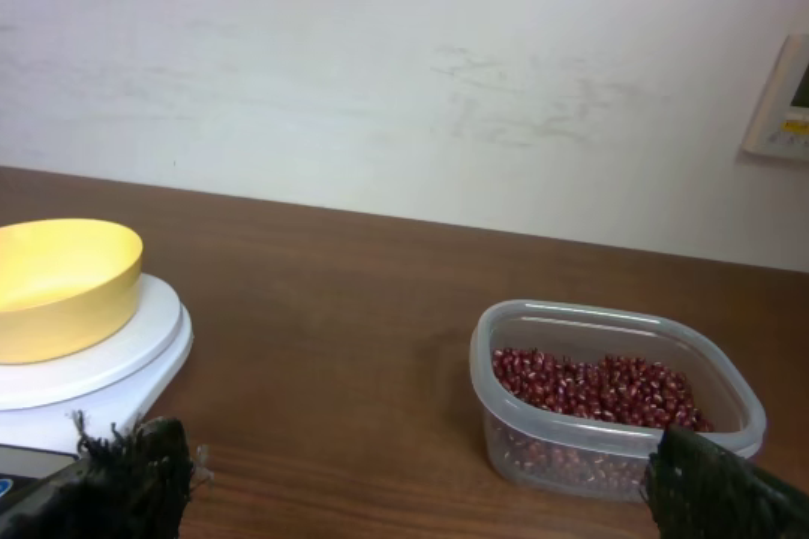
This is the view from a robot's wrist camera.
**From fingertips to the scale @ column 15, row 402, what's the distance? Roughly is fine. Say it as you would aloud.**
two hundred eighty-eight millimetres

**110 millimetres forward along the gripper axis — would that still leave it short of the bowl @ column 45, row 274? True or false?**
true

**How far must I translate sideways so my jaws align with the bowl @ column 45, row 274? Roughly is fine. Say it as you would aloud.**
left by two hundred seventy-four millimetres

